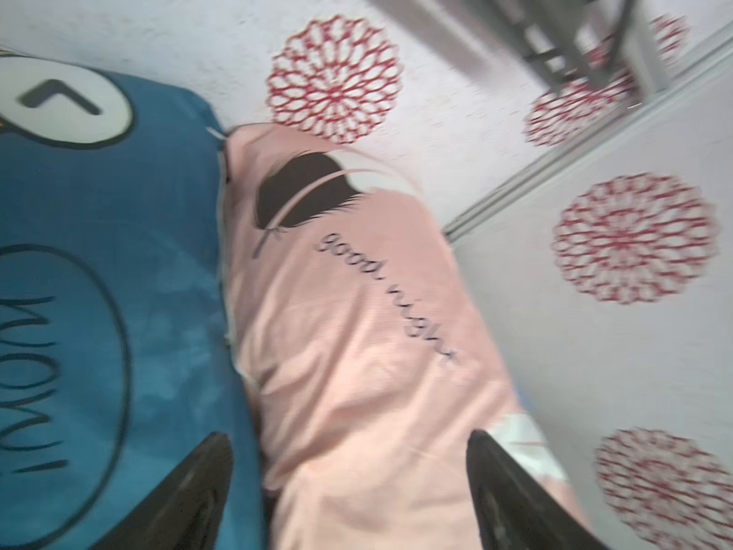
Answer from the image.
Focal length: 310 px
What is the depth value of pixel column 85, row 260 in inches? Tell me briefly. Relative to the camera, pixel column 85, row 260 sits at a depth of 8.2 inches.
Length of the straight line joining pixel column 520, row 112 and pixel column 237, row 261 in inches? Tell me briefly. The estimated distance from pixel column 237, row 261 to pixel column 520, row 112 is 17.6 inches.
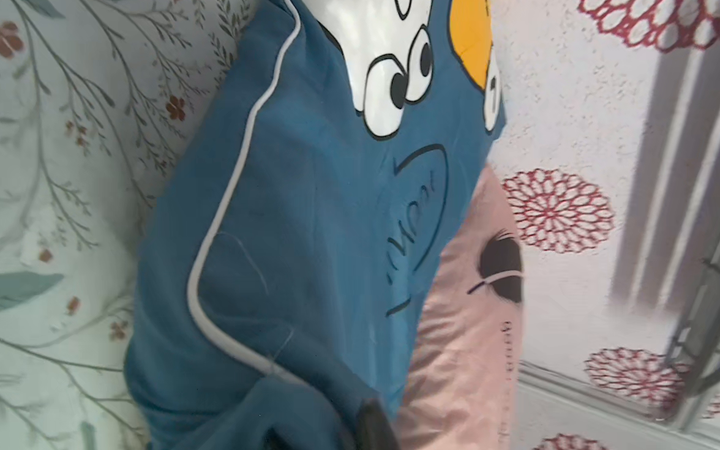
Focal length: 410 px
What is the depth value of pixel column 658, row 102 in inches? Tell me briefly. Relative to the camera, pixel column 658, row 102 sits at a depth of 18.2 inches.
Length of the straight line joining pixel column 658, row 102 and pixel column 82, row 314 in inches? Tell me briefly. The estimated distance from pixel column 82, row 314 to pixel column 658, row 102 is 22.4 inches.
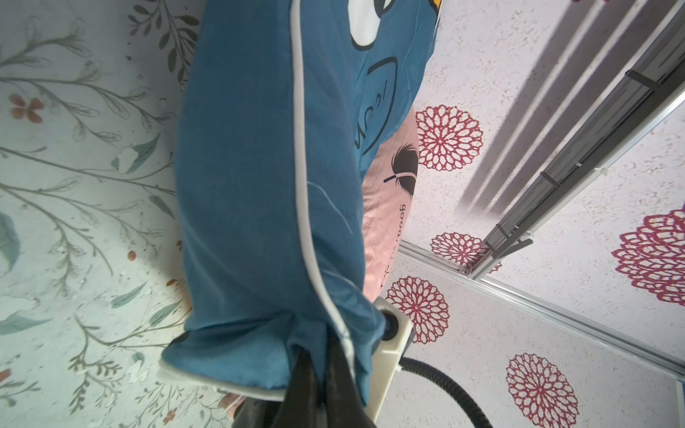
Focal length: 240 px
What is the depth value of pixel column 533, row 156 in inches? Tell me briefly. Relative to the camera, pixel column 533, row 156 sits at a depth of 18.5 inches.
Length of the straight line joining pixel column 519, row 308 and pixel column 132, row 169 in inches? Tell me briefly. The estimated distance from pixel column 132, row 169 to pixel column 519, row 308 is 37.0 inches.
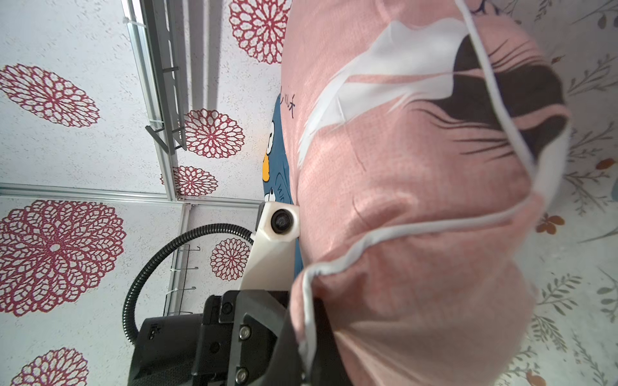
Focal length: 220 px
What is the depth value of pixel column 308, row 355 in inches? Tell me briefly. Relative to the camera, pixel column 308, row 355 sits at a depth of 2.6 inches.
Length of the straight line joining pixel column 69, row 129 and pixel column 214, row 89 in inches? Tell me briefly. The estimated distance from pixel column 214, row 89 to pixel column 69, row 129 is 17.0 inches.
